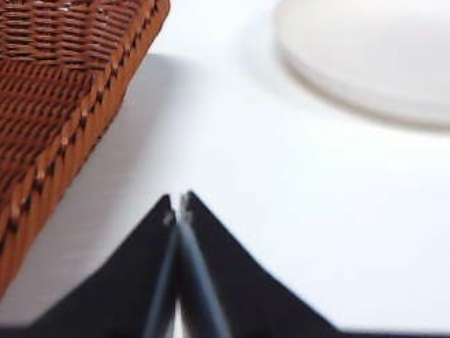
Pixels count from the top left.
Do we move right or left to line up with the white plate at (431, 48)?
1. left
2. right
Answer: 2
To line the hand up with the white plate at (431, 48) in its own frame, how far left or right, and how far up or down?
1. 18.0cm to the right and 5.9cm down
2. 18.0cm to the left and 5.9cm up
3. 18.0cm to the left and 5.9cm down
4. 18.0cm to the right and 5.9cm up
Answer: 1
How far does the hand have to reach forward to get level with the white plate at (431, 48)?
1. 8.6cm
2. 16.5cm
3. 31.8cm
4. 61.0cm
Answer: 3
